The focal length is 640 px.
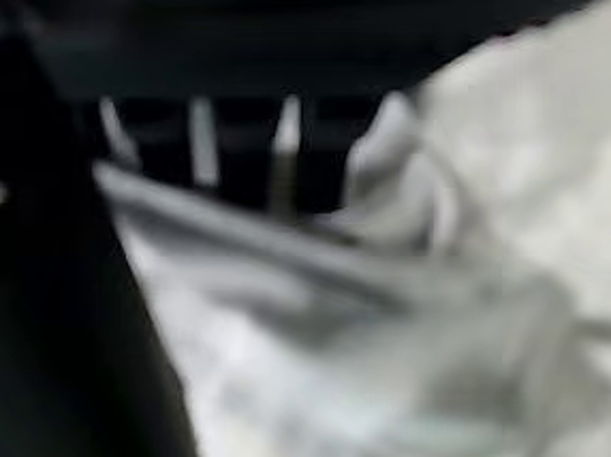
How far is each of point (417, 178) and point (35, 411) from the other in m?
0.078

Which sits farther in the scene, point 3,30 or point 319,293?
point 319,293

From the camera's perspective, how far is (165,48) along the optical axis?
0.065 m

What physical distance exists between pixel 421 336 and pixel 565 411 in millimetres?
43

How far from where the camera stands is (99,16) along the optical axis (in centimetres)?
6.0

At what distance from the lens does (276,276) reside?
0.135m

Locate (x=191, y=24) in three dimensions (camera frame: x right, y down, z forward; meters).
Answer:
(-0.011, -0.020, 0.063)

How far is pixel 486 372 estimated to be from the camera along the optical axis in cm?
12.1

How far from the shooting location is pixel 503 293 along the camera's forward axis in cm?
12.0

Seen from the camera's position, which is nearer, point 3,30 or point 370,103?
point 3,30

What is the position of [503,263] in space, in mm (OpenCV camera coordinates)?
(35, 6, 121)

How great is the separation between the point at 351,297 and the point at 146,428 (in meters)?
0.052

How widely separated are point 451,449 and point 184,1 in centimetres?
10.0

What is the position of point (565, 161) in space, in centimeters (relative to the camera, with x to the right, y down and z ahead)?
(5.3, -1.4, 14.2)

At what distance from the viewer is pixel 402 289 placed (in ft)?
0.368

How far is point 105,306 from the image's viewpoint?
60mm

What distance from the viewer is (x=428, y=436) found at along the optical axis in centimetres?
12.1

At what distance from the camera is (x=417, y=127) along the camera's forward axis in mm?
147

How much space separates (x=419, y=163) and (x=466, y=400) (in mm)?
44
